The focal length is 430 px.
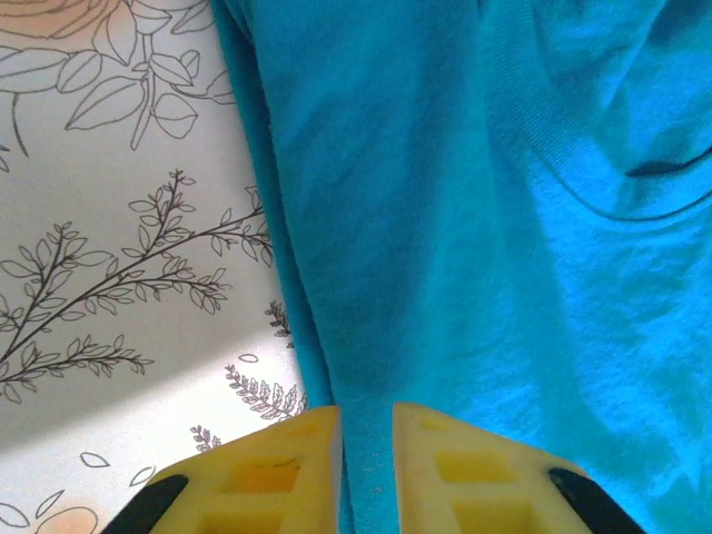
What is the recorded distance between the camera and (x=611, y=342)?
0.15 meters

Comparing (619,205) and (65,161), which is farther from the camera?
(619,205)

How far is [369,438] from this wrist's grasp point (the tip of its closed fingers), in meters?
0.03

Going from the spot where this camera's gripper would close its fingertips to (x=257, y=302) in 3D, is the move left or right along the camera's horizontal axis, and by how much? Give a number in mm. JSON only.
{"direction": "left", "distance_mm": 29}

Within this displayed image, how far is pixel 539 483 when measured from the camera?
60mm

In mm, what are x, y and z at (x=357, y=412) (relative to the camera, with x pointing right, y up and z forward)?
(-1, -39, 117)

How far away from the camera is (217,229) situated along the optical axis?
0.11 metres

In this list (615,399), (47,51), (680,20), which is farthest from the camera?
(615,399)

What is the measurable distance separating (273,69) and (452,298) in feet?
0.24

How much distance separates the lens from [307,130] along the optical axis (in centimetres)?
10.1

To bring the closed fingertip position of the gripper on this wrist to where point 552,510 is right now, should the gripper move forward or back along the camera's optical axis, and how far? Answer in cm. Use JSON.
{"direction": "back", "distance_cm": 3.9}

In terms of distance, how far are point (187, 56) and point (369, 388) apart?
0.303 feet

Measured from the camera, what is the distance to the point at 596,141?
0.429 ft

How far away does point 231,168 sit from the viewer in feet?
0.35

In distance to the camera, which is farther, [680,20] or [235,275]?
[680,20]

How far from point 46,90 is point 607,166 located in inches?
5.88

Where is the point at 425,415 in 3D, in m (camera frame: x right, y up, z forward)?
(0.013, -0.028, 0.083)

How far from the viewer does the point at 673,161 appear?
0.14 m

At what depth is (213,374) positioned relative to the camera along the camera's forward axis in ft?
0.37

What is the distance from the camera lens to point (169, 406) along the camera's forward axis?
0.11m

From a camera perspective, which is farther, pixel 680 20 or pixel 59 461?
pixel 680 20

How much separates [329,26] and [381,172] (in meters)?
0.03

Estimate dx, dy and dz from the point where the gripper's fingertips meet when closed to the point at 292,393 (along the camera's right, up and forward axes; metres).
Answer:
(-0.021, -0.001, 0.029)

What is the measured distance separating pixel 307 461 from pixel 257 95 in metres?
0.08

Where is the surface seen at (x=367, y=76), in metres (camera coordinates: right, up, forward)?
(0.002, 0.045, 0.101)

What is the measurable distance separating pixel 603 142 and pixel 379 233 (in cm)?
8.0

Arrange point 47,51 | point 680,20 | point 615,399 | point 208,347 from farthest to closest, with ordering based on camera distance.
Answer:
point 615,399 → point 680,20 → point 208,347 → point 47,51
